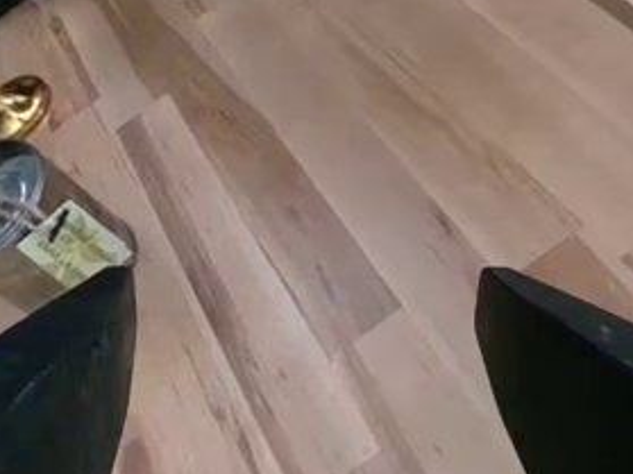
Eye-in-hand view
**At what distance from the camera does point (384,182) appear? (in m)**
approximately 0.396 m

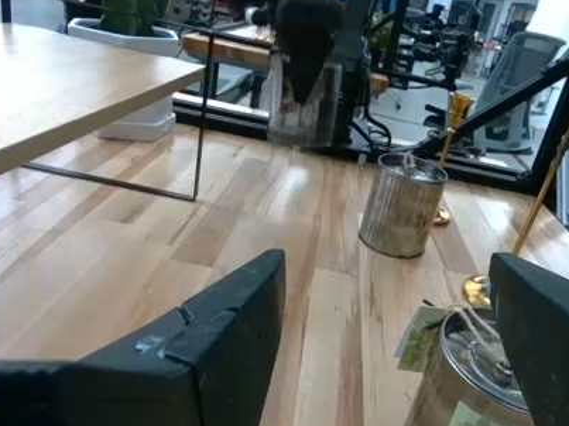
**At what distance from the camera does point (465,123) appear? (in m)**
approximately 0.748 m

